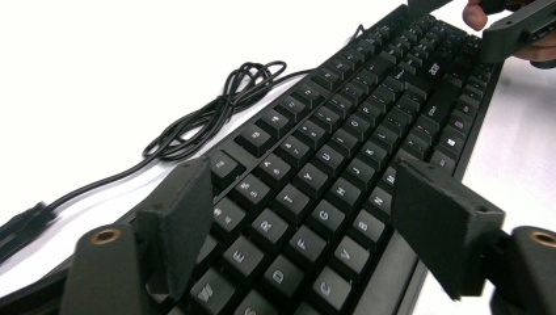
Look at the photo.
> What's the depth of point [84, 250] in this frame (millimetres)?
56 mm
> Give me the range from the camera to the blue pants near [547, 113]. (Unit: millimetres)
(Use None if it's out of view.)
None
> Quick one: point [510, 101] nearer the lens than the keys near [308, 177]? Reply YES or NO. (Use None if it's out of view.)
NO
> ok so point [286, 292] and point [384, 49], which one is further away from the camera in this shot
point [384, 49]
